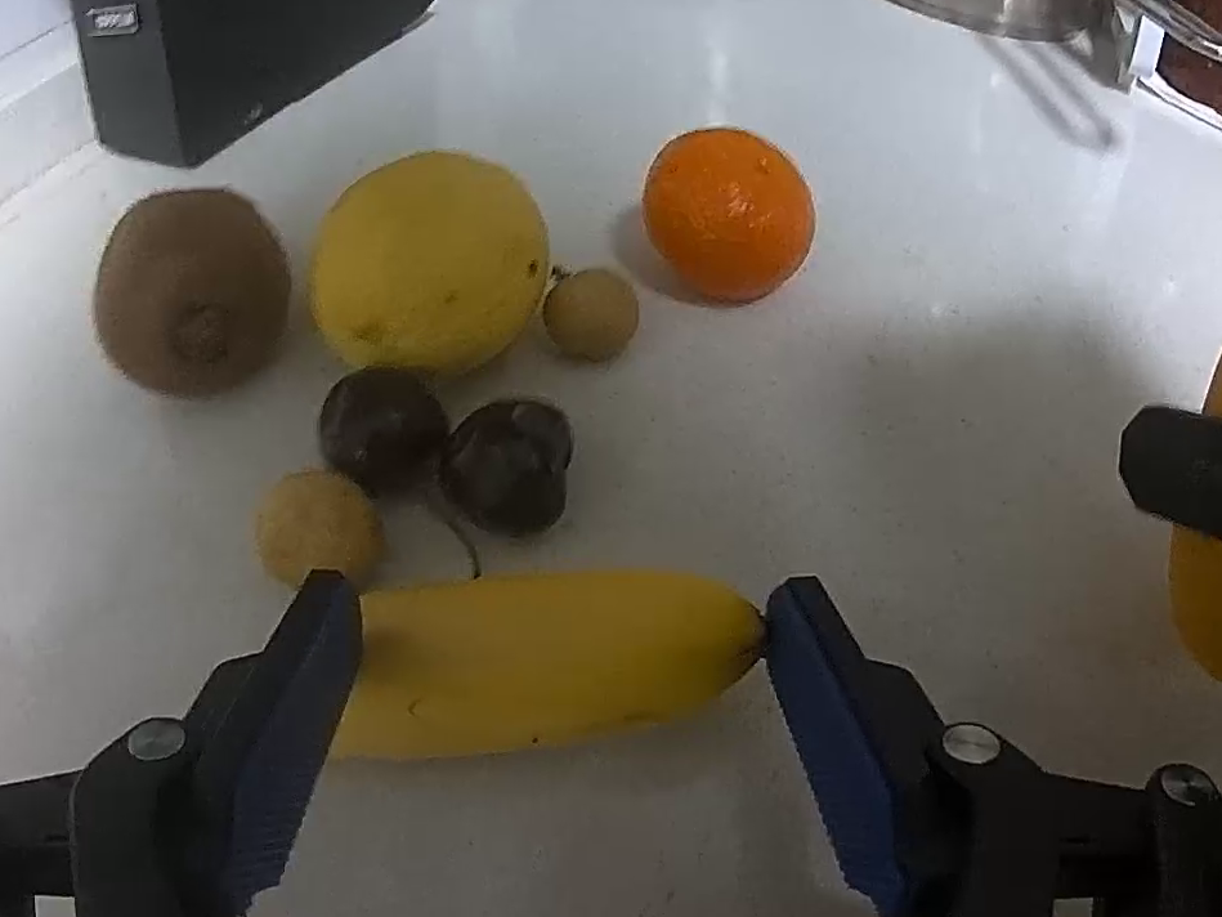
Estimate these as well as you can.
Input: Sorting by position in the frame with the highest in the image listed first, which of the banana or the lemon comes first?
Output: The lemon
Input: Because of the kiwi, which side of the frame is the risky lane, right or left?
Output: Left
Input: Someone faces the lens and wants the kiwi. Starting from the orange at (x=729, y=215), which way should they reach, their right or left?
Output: Right
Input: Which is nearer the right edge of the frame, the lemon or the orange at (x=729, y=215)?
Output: The orange
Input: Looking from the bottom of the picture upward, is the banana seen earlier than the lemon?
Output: Yes
